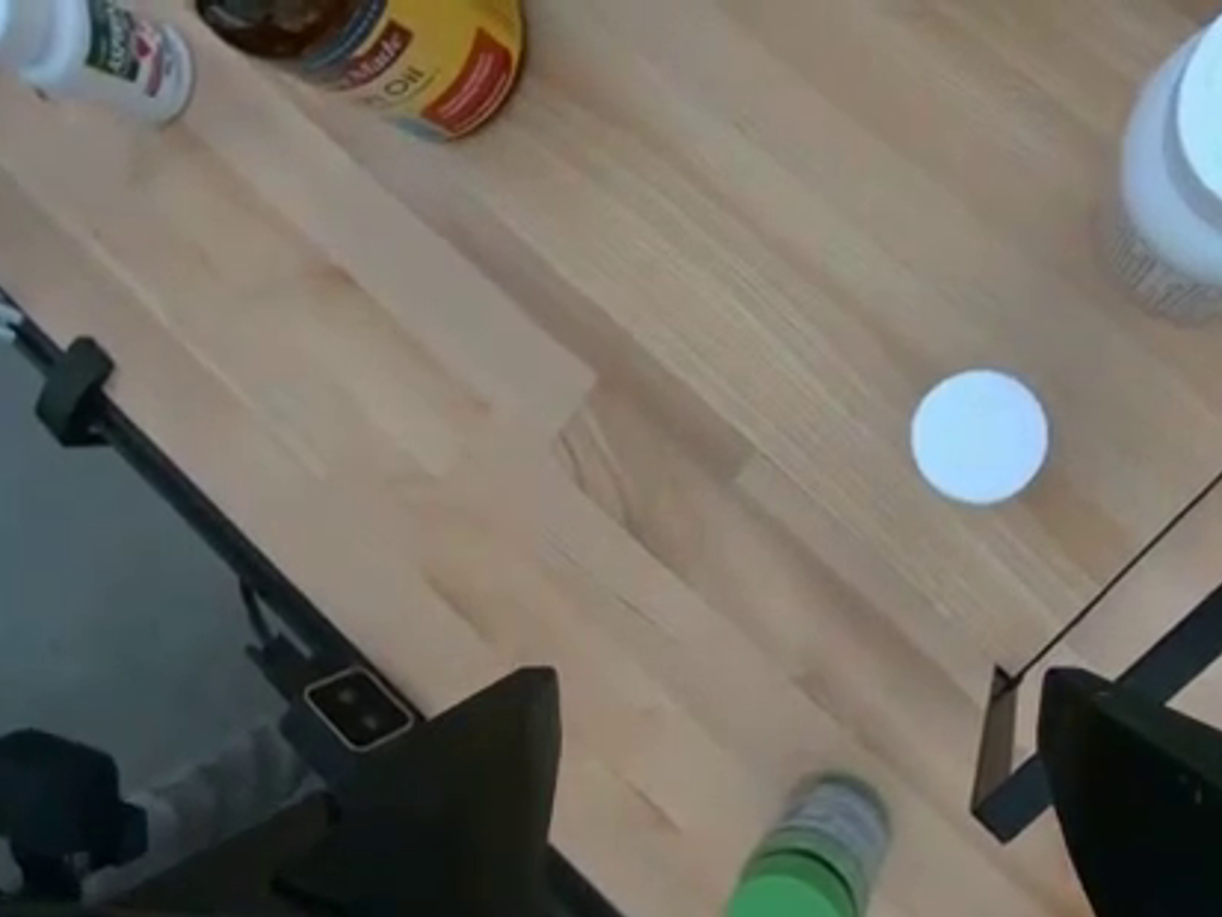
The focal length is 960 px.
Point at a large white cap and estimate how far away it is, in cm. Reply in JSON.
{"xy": [980, 427], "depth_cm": 27.4}
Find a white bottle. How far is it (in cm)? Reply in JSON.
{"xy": [107, 57], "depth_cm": 45.0}
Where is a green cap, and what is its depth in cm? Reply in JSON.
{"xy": [791, 906], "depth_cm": 33.9}
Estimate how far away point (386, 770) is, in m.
0.077
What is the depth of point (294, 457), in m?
0.500
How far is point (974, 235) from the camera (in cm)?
34.1
